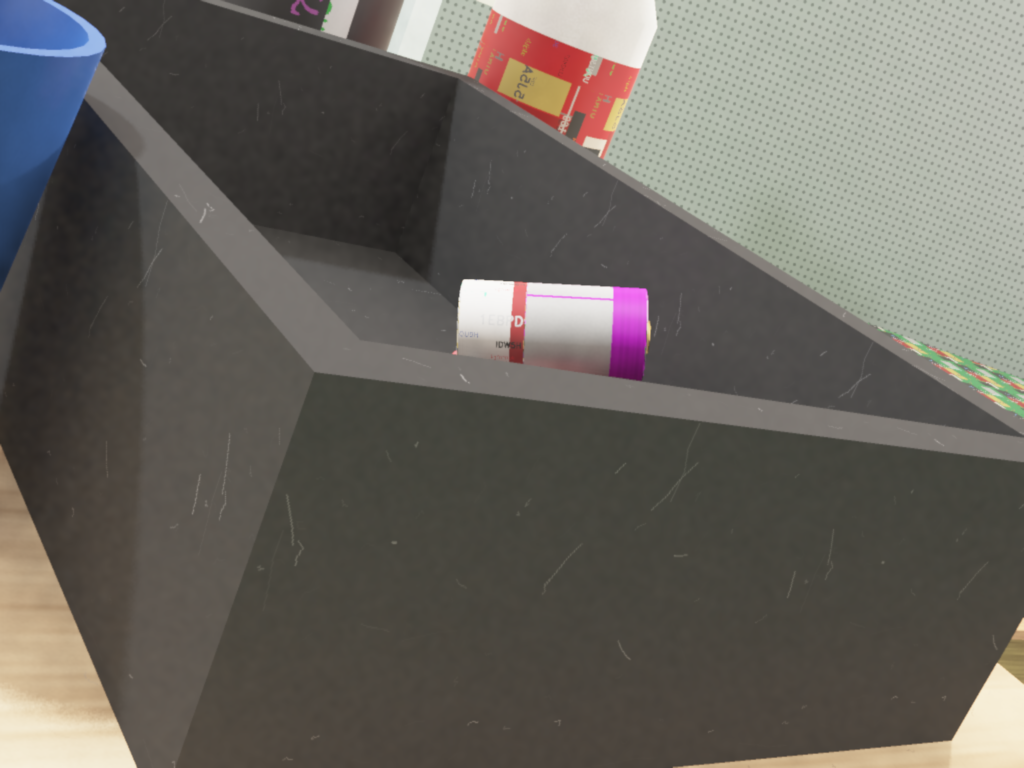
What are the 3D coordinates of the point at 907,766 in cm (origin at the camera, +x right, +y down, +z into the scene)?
(8.9, 8.6, 29.6)

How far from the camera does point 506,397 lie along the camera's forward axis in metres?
0.19

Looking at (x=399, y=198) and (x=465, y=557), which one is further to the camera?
(x=399, y=198)

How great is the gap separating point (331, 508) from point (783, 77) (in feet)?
12.73

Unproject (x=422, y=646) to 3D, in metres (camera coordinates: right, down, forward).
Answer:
(-0.014, 0.041, 0.207)

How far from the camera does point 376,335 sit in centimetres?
41.9

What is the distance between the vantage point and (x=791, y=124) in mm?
3919

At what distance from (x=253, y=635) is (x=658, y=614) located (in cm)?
7.8

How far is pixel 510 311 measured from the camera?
346mm

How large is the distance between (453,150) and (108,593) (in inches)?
11.87

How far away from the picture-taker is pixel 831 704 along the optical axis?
279 millimetres

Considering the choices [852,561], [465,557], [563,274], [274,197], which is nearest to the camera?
[465,557]

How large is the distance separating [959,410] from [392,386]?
0.582 ft

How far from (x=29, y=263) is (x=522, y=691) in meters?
0.14

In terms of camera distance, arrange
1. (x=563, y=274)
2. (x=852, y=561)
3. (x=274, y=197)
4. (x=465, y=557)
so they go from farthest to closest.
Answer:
1. (x=274, y=197)
2. (x=563, y=274)
3. (x=852, y=561)
4. (x=465, y=557)

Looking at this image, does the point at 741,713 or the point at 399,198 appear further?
the point at 399,198

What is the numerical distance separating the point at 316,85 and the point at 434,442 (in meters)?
0.31

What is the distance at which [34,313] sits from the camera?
10.55 inches

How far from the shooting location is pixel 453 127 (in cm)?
49.4

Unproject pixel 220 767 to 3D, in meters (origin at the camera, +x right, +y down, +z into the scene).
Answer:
(-0.044, 0.057, 0.197)

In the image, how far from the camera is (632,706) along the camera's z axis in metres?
0.24

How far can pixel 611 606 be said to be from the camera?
0.23 metres
